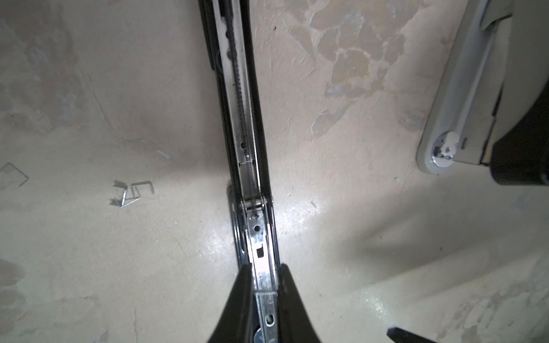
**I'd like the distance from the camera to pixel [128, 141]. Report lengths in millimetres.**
124 millimetres

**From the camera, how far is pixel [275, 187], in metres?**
0.149 metres

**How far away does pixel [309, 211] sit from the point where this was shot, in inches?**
6.3 inches

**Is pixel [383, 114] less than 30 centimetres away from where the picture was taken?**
yes

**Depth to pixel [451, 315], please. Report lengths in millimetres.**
225 millimetres

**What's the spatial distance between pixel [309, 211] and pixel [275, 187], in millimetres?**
37 millimetres

